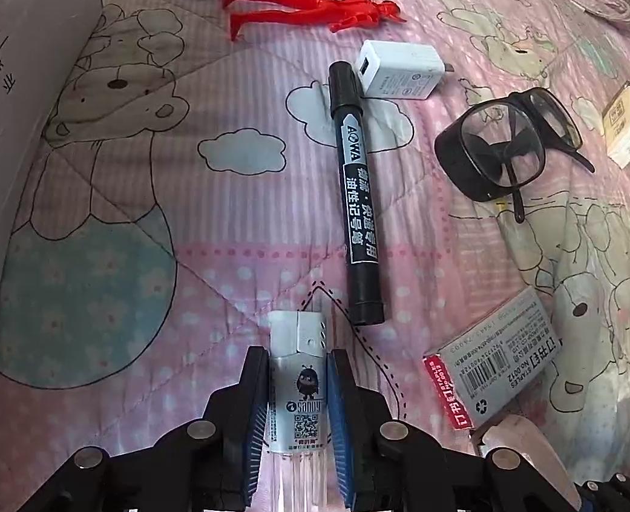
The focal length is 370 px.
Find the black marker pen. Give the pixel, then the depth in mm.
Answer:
(355, 192), 157 mm

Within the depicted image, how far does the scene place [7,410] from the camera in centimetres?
10.3

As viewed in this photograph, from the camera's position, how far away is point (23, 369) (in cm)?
11.1

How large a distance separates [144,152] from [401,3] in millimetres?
227

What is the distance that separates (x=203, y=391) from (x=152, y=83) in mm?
151

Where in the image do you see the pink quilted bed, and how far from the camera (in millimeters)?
[150, 192], 147 millimeters

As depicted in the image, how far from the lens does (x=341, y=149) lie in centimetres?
16.5

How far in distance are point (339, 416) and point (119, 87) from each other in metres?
0.182

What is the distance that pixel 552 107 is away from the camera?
23.7 centimetres

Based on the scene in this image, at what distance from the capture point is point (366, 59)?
17.8cm

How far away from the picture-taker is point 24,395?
108 mm

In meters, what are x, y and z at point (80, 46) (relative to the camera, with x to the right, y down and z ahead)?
(-0.133, -0.122, 0.157)

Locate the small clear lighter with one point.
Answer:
(296, 397)

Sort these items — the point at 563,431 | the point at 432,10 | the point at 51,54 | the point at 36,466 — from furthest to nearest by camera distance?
the point at 432,10, the point at 563,431, the point at 51,54, the point at 36,466

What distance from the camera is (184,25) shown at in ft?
0.594

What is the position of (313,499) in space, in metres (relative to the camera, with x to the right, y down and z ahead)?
(0.000, 0.081, 0.104)

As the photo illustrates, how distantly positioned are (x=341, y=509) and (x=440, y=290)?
0.105 meters

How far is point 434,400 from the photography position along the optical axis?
0.480 feet

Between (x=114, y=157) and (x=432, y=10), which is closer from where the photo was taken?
(x=114, y=157)

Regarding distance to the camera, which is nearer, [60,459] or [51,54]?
[60,459]
